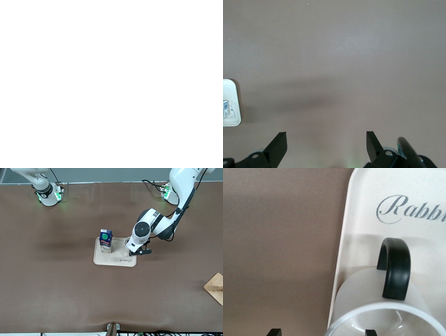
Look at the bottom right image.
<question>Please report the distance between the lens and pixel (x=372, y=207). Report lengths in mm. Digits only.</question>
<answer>203</answer>
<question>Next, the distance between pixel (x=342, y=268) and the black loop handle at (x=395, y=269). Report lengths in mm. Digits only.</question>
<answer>85</answer>
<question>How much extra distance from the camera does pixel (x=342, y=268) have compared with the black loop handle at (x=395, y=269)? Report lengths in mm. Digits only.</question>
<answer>79</answer>
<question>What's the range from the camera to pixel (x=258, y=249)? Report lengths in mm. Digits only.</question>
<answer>232</answer>
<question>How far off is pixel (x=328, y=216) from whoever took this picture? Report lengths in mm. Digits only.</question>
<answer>214</answer>
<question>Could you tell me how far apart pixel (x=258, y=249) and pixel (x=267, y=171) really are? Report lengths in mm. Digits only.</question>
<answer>79</answer>
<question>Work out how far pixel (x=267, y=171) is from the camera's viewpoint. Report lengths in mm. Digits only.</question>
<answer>209</answer>
